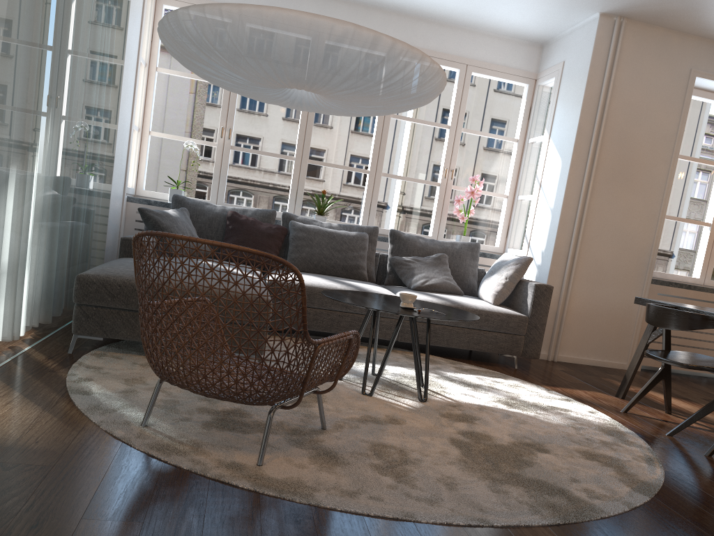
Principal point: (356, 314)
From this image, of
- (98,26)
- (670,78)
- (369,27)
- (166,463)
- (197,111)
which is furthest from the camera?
(197,111)

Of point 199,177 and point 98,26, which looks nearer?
point 98,26

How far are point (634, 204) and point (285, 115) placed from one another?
57149mm

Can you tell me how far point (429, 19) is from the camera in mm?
5539

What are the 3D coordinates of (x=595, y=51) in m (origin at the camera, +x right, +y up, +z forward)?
(1.88, 2.08, 4.88)

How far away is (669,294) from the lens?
533 cm

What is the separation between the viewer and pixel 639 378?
16.5ft

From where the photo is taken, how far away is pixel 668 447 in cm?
308

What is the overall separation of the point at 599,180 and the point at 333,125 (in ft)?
183

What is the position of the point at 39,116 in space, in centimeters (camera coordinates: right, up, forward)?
(-142, 89, 277)

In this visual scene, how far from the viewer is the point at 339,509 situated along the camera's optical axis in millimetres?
1815

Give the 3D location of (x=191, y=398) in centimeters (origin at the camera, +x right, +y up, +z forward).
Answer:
(-70, -36, 262)

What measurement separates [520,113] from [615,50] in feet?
100

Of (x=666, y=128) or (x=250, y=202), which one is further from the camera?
(x=250, y=202)

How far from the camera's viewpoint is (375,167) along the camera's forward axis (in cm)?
566

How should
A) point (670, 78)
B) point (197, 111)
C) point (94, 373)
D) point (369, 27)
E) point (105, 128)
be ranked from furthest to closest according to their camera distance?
point (197, 111)
point (369, 27)
point (670, 78)
point (105, 128)
point (94, 373)

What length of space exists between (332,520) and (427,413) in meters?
1.28

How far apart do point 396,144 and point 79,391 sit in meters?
57.3

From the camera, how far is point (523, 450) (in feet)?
8.63

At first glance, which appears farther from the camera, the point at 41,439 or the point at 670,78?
the point at 670,78

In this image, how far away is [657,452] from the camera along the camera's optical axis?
2.95m

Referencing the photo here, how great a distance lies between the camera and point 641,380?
16.3 ft

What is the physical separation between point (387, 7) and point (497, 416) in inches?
157
